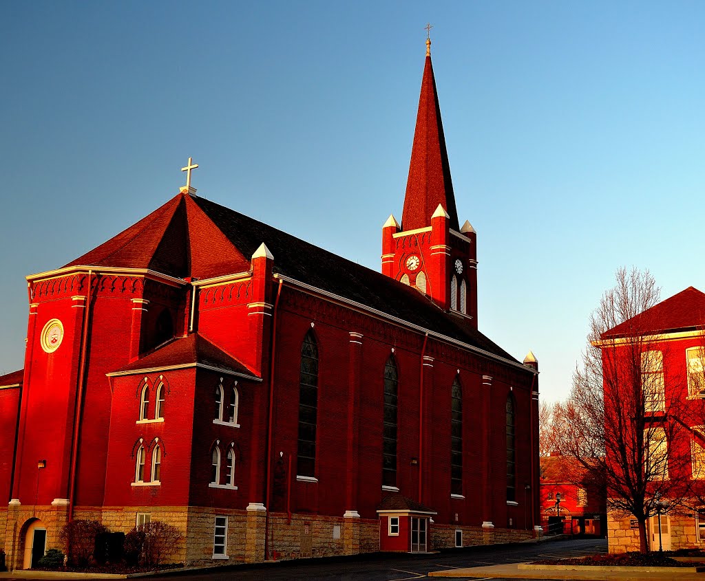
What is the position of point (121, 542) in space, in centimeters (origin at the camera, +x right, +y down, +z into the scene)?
(-871, 953, 3403)

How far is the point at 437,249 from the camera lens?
64.1m

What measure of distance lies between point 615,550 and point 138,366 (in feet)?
71.9

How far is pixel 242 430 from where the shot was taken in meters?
38.2

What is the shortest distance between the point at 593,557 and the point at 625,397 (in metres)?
6.16

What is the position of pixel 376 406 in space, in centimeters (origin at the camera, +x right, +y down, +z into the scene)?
(123, 599, 4675)

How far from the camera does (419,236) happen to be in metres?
65.6

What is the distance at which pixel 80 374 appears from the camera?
38.8 metres

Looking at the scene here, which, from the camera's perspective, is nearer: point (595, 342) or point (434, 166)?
point (595, 342)

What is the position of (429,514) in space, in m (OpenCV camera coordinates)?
(3.95, 11.56, 46.47)

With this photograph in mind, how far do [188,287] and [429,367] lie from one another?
1567 cm

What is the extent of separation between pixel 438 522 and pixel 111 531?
1982cm

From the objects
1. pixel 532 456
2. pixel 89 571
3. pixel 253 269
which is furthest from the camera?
pixel 532 456

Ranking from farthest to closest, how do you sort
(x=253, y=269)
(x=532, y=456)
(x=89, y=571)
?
(x=532, y=456) → (x=253, y=269) → (x=89, y=571)

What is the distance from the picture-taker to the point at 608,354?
34781 millimetres

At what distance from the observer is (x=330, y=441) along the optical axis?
43188 mm

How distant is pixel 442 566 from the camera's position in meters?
36.2

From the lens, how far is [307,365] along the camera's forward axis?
42.6m

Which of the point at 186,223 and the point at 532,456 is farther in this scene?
the point at 532,456

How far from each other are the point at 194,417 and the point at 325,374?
929 cm

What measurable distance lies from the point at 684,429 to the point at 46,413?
26.3 meters

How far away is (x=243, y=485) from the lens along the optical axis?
3772 cm

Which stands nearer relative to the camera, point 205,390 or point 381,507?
point 205,390
